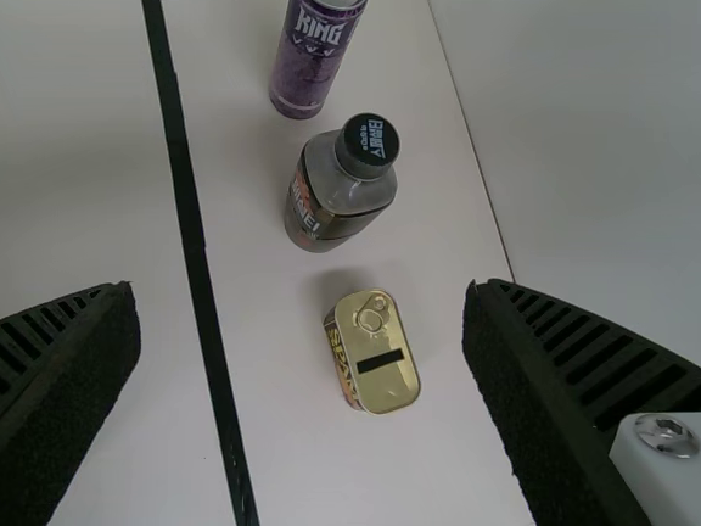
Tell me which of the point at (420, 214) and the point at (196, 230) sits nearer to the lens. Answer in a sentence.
That would be the point at (196, 230).
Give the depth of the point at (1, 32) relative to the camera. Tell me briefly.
Estimated at 41.8 cm.
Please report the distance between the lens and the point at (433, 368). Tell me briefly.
Roughly 45.6 cm from the viewpoint.
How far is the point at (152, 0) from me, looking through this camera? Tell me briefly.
About 46.8 cm.
